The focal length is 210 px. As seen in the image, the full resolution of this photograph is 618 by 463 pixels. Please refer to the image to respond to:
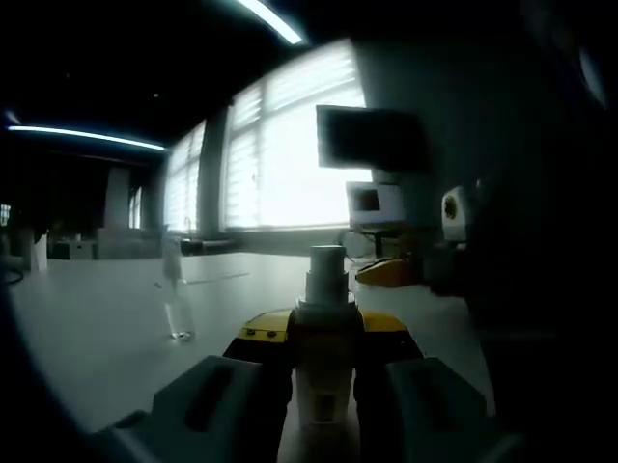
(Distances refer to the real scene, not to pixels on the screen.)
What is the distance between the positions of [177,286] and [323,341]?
18.5 cm

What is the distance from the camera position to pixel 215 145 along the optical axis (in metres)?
2.308

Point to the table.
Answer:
(87, 328)

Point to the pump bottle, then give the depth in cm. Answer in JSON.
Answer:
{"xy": [323, 381], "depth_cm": 8.3}

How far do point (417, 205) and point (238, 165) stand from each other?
1830 mm

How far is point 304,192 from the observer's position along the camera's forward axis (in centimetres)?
160.6

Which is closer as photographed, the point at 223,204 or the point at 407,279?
the point at 407,279

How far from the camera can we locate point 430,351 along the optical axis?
137mm

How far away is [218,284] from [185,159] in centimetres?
321.7

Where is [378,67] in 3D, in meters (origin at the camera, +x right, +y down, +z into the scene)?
(0.503, -1.189, 1.121)

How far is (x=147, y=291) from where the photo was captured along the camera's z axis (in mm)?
330

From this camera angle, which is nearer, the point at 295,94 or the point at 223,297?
the point at 223,297

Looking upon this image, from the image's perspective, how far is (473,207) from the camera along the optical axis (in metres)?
0.169

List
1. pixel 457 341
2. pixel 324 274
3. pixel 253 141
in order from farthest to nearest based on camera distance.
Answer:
1. pixel 253 141
2. pixel 457 341
3. pixel 324 274

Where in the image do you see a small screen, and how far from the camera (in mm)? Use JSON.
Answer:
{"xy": [375, 203], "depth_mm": 979}

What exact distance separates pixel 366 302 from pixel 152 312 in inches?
13.88

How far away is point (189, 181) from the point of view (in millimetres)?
2642

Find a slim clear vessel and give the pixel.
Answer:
(178, 299)

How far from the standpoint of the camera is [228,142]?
2.213 metres

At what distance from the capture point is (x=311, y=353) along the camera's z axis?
0.275 ft

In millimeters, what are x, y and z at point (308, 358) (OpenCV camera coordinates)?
(-1, 64, 84)

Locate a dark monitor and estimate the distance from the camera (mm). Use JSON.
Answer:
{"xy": [372, 137], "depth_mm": 986}
